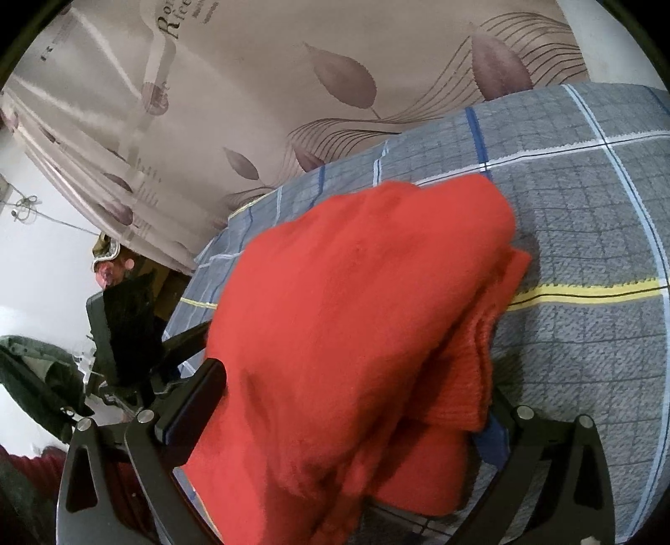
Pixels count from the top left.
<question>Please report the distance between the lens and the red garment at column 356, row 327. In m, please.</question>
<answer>0.087</answer>
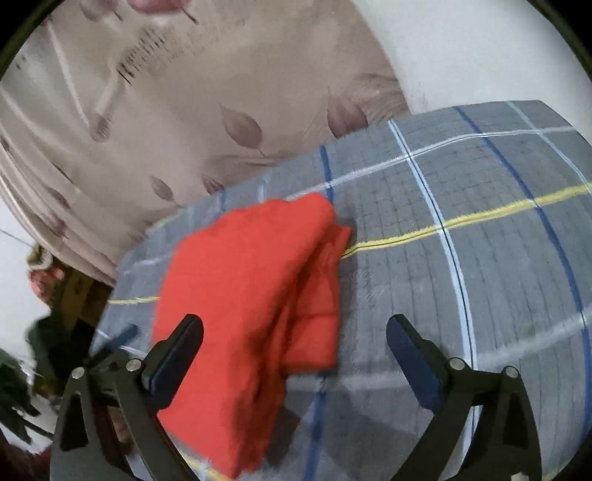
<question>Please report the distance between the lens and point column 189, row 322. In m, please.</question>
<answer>0.098</answer>
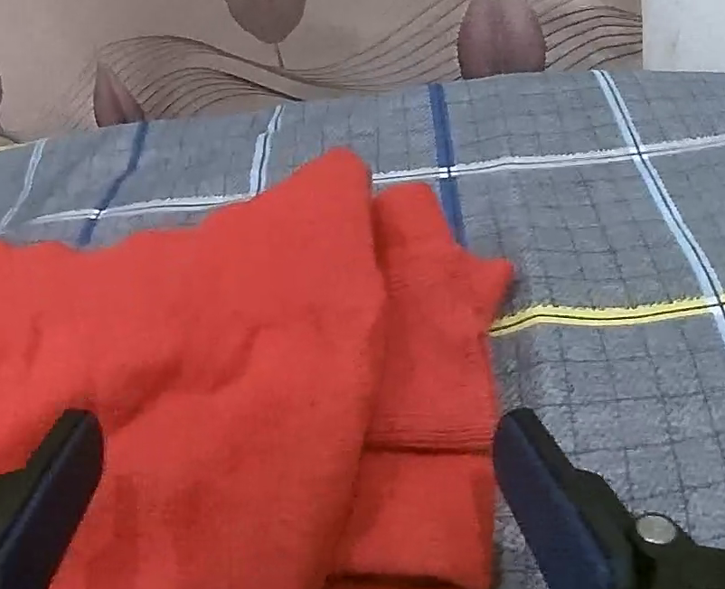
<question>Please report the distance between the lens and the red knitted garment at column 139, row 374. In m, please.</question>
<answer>0.159</answer>
